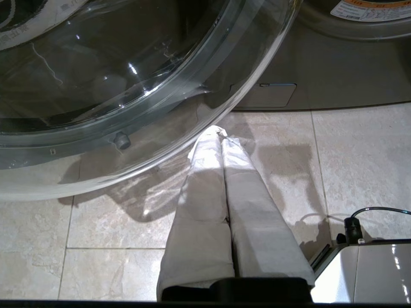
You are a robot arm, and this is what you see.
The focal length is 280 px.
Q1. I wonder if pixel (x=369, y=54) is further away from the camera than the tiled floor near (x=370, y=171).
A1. No.

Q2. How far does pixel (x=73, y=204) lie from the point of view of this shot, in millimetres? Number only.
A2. 708

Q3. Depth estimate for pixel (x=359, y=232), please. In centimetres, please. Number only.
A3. 48.9

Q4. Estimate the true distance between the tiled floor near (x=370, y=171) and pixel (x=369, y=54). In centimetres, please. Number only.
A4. 31.0

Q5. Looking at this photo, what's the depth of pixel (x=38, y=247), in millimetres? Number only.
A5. 667

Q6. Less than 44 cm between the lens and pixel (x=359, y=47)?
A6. No.

